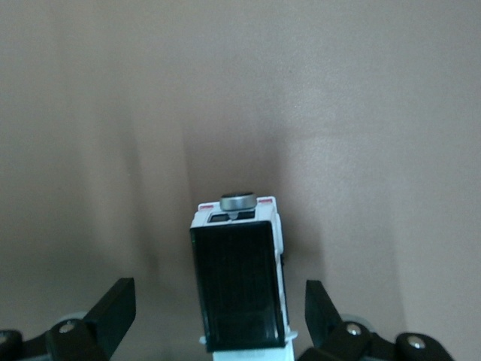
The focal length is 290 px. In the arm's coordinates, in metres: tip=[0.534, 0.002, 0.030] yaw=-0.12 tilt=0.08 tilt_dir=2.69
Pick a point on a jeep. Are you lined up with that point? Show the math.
Jeep: at (240, 289)
Going straight down, the gripper lands at: (223, 287)
Gap right in the picture: about 0.012 m
Gap up in the picture: about 0.008 m
Picture right, in the arm's axes = (cos(yaw), sin(yaw)) = (cos(-0.12), sin(-0.12)) = (0.993, -0.120)
Picture up, in the arm's axes = (-sin(yaw), cos(yaw)) = (0.120, 0.993)
Move = gap right * picture right + gap up * picture up = 0.012 * (0.993, -0.120) + 0.008 * (0.120, 0.993) = (0.013, 0.007) m
New position = tip + move = (0.534, 0.002) + (0.013, 0.007) = (0.547, 0.009) m
Distance to move = sqrt(0.013^2 + 0.007^2) = 0.015 m
Lined up (within 0.02 m)? 0.015 < 0.02, so yes
